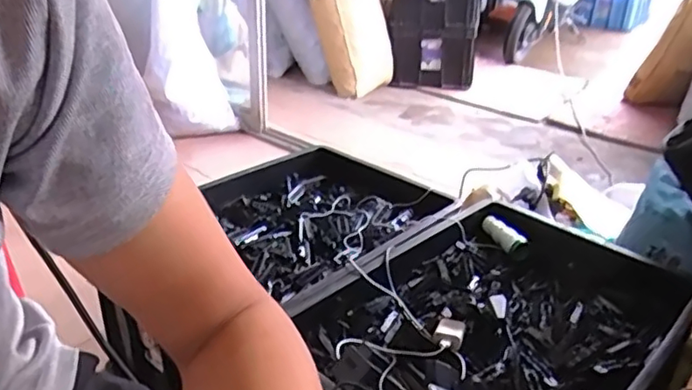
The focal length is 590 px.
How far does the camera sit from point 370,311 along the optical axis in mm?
924

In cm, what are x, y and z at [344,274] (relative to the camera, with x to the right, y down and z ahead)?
(-0.2, 12.7, 94.9)

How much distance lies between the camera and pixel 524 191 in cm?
132.4

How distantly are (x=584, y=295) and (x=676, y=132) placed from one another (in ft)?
0.995

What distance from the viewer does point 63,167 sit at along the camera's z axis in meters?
0.237

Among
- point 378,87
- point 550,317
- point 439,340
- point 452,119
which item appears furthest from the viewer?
point 378,87

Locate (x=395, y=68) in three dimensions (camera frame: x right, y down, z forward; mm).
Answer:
(239, -610, 2862)

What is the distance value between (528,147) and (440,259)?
1.374m

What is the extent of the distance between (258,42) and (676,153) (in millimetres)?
1547

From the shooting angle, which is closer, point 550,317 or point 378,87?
point 550,317

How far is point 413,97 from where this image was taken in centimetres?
278.9

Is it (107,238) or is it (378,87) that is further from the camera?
(378,87)

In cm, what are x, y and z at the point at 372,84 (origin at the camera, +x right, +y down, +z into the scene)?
(12.8, -53.0, 283.8)

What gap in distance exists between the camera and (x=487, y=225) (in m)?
1.135

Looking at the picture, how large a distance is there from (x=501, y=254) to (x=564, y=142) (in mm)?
1395

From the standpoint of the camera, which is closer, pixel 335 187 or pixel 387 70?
pixel 335 187

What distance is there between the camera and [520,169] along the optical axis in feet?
4.437

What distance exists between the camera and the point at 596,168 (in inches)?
81.66

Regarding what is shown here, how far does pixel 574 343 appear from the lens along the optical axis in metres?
0.881

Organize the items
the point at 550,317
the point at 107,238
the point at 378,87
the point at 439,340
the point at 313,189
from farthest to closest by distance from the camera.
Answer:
1. the point at 378,87
2. the point at 313,189
3. the point at 550,317
4. the point at 439,340
5. the point at 107,238

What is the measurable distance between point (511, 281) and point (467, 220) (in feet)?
0.575

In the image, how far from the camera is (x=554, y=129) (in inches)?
90.74

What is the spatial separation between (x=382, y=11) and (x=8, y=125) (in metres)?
2.800
